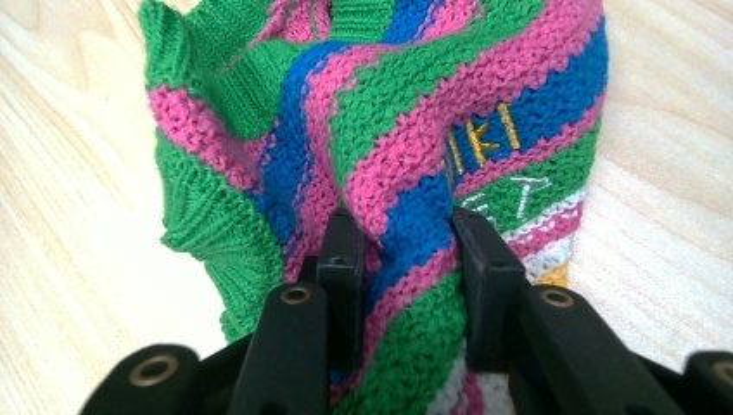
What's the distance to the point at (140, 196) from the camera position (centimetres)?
13.5 centimetres
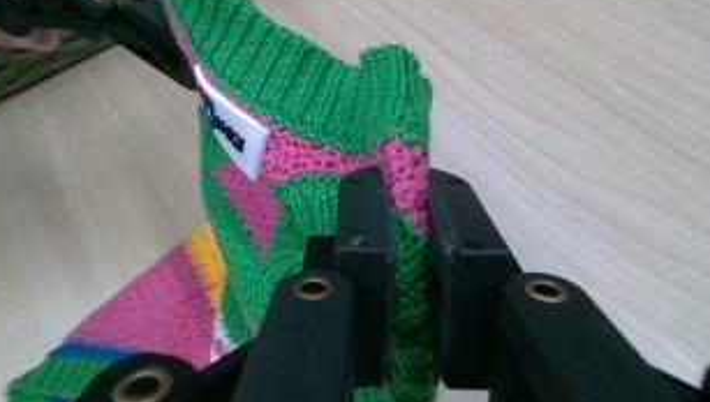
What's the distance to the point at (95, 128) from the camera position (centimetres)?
30.6 centimetres
